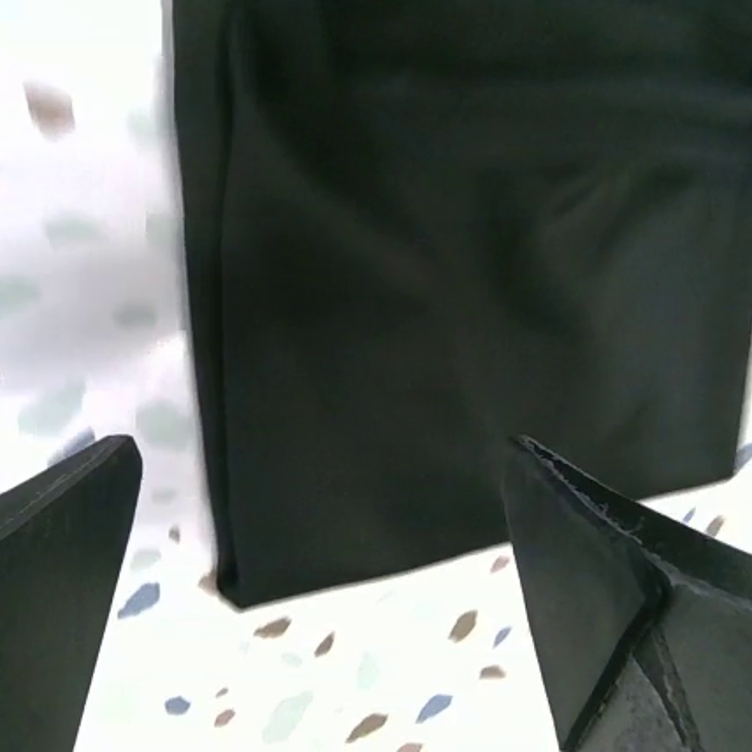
Left or right: where is the black cloth at (487, 141) relative to the jaws?
right
From the camera, how far is the black cloth at (487, 141) in inches? Just the number.
8.3
